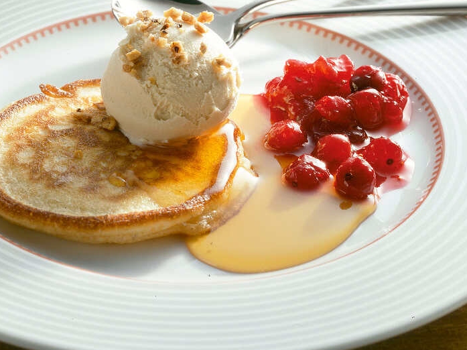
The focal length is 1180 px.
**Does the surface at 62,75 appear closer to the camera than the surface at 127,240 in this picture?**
No

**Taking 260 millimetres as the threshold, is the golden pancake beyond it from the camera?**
Yes

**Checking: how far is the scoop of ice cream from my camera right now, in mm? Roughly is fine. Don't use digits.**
Four hundred twenty-one millimetres

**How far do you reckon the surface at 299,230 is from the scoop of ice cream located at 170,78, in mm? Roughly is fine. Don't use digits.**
Seventy-two millimetres

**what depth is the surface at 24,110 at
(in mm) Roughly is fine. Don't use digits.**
Four hundred thirty-two millimetres

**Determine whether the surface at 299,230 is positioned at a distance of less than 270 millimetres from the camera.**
No

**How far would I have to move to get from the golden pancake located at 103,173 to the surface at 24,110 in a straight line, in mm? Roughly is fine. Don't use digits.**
Forty-five millimetres

